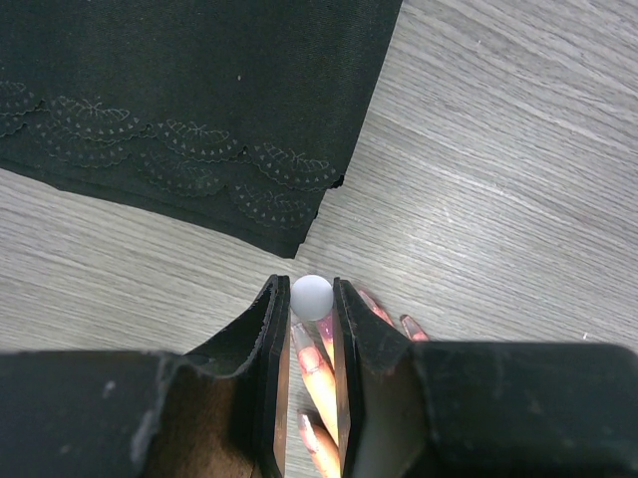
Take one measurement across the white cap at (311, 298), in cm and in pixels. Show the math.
Actual size ~ 1.8 cm
Endpoints: (311, 275), (311, 321)
Size in pixels = 321 - 275 = 46 px
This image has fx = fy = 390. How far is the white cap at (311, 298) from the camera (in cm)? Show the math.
Distance = focal length * actual size / size in pixels = 390 * 1.8 / 46 = 15.3 cm
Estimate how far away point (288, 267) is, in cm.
18.3
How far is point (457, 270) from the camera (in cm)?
18.8
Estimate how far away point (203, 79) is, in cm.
14.0
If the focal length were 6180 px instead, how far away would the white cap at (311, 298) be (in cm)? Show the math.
Distance = focal length * actual size / size in pixels = 6180 * 1.8 / 46 = 241.8 cm
